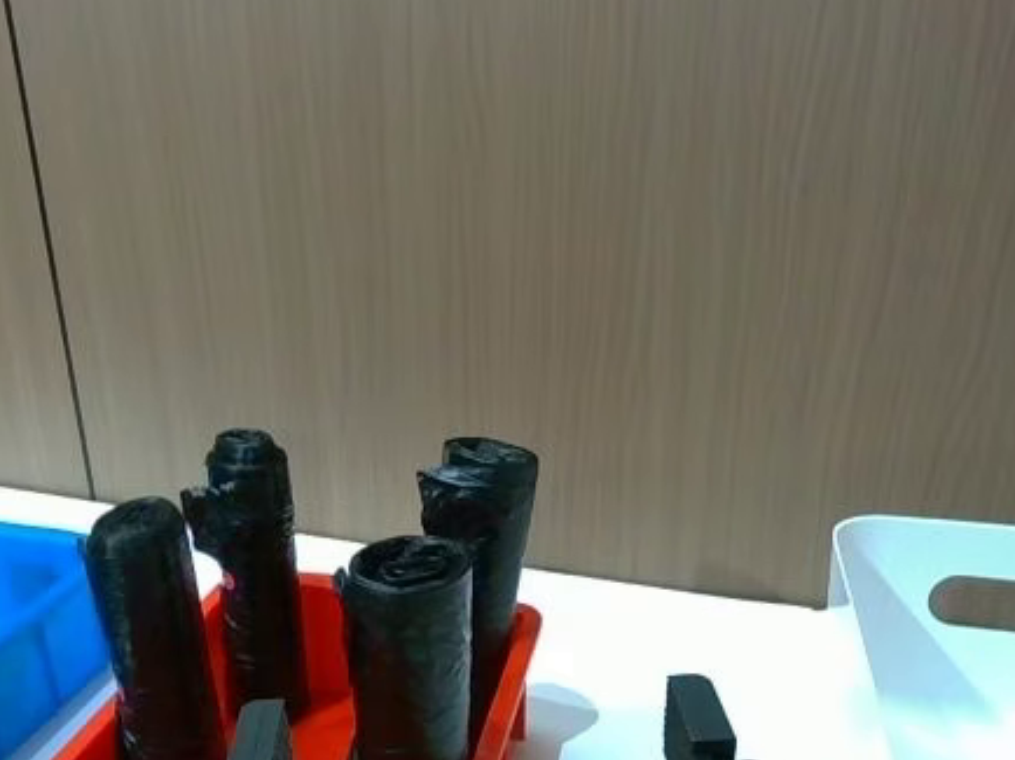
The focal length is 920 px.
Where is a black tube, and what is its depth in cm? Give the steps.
Position in the image: (171, 754)
Endpoints: (114, 662), (204, 648)
Size in the image = √((204 - 114)² + (662 - 648)²) = 91 px
Physical size ≈ 3.6 cm
Distance = focal length · physical size / size in the image = 920 · 3.6 / 91 = 36.4 cm
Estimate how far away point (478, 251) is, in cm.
59.0
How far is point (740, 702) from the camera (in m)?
0.516
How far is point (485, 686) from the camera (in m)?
0.443
